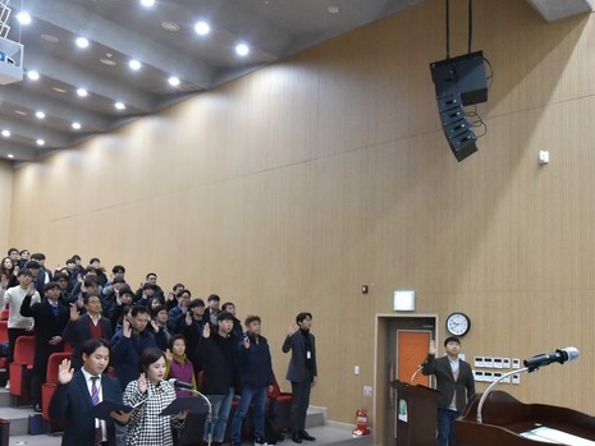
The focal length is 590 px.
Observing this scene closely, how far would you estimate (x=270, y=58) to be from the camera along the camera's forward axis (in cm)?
996

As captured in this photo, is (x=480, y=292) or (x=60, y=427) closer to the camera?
(x=60, y=427)

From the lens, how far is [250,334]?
6.56 meters

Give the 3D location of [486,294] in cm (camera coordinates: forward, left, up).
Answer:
(705, -223, -88)

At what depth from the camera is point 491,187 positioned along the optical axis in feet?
23.8

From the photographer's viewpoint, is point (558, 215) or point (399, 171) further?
point (399, 171)

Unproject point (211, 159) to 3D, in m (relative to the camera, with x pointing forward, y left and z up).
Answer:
(10.60, 1.56, 1.10)

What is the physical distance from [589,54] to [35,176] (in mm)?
12707

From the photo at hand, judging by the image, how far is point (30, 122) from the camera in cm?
1284

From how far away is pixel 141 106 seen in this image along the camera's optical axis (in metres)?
11.7

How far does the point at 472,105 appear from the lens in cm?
743

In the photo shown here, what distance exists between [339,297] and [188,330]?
2.66 m

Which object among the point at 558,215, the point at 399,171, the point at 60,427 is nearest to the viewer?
the point at 60,427

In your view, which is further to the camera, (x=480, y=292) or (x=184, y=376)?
(x=480, y=292)

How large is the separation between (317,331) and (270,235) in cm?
180

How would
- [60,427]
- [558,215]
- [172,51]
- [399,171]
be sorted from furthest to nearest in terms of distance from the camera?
[172,51]
[399,171]
[558,215]
[60,427]

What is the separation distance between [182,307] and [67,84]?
5700 millimetres

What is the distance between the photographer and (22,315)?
18.8 ft

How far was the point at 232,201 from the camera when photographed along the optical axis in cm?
1006

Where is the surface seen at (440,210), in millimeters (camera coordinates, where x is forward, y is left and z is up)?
(7629, -1792, 128)

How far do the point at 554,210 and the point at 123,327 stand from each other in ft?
15.8

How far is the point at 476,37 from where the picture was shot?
776 centimetres

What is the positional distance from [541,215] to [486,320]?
1333 mm
